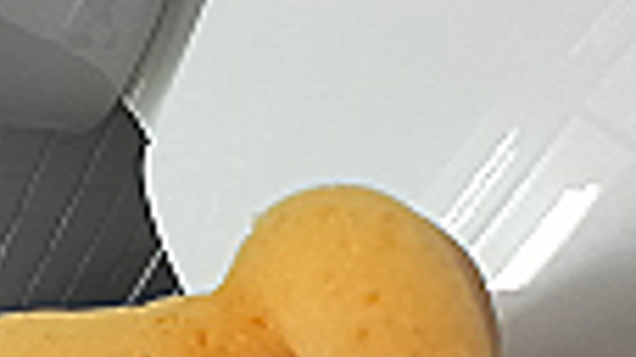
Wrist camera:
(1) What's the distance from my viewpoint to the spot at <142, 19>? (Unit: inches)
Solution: 19.8 inches
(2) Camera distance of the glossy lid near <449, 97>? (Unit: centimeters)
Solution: 26.8 centimeters
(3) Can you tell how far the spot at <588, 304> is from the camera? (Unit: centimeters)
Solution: 21.7 centimeters
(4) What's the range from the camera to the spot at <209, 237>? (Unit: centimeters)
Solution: 37.8 centimeters
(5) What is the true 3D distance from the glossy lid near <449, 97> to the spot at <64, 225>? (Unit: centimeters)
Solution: 78.4 centimeters
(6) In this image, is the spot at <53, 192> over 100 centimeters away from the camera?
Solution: no
